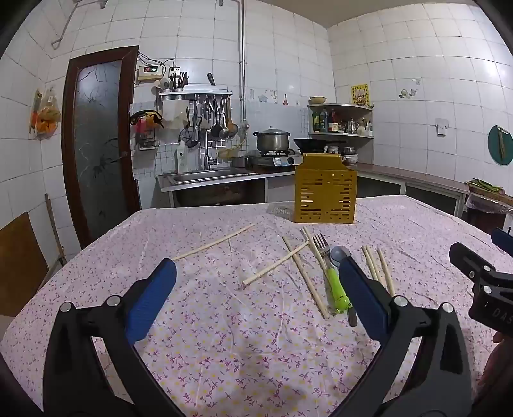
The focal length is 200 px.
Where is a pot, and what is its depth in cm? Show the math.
Location: (272, 140)
Edges: (256, 142), (289, 139)
Size in pixels = √((289 - 256)² + (142 - 139)²) = 33 px
Physical size ≈ 24.4 cm
Depth = focal length · physical size / size in pixels = 200 · 24.4 / 33 = 147.9 cm
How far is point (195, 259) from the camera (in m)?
0.32
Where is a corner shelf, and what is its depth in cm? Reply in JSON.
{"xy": [341, 122], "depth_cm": 192.6}
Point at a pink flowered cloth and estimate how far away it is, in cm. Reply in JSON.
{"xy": [224, 336], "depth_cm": 17.2}
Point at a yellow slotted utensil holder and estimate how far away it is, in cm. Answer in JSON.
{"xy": [324, 198], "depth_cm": 44.8}
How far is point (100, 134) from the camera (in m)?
1.09
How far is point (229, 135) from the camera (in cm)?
153.5
